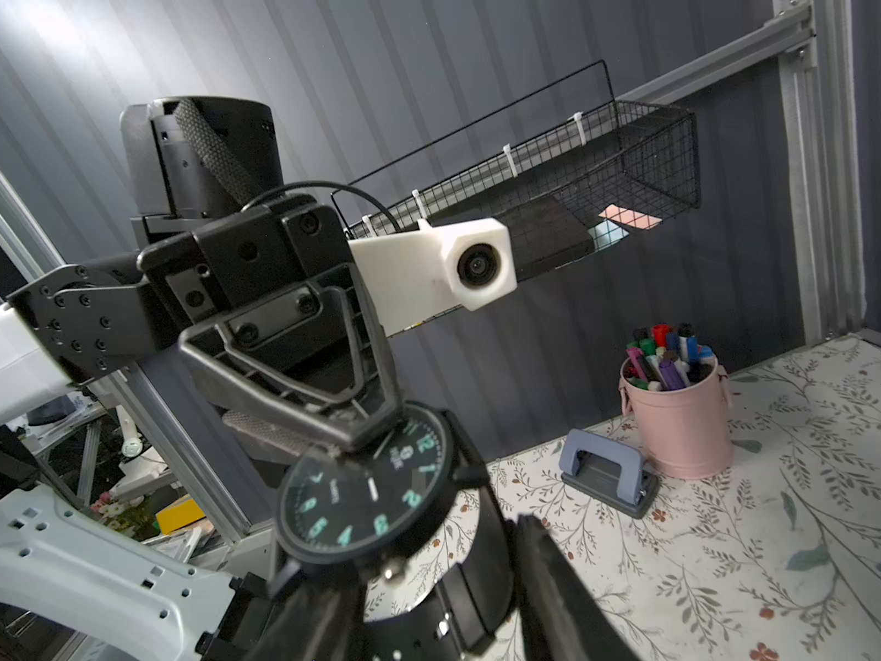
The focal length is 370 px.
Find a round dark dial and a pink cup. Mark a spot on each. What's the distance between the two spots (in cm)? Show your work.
Round dark dial: pixel (353, 499), depth ≈ 7.4 cm
Pink cup: pixel (679, 418), depth ≈ 39.1 cm
Difference across the image ≈ 27.4 cm
Depth difference = 39.1 − 7.4 = 31.7 cm
Total distance = √(difference across the image² + depth difference²) = √(27.4² + 31.7²) = 41.9 cm
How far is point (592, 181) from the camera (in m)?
0.48
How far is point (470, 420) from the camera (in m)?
0.62
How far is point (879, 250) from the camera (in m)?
0.47
